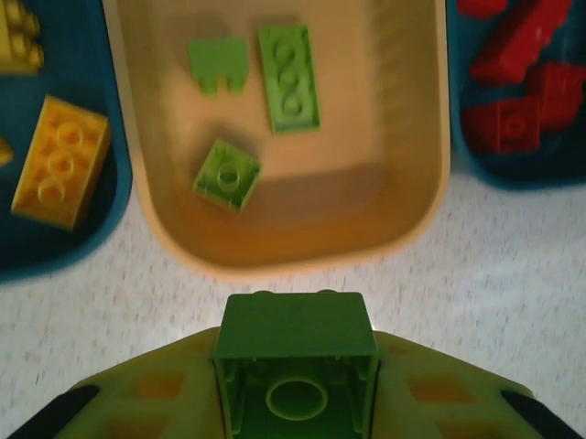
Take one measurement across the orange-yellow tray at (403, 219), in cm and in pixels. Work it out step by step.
Physical size ≈ 16.1 cm
Edge pixels: (132, 139), (449, 139)
Size in pixels = 449 − 132 = 317 px
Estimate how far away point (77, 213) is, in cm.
19.8
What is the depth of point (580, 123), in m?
0.272
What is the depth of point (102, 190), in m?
0.217
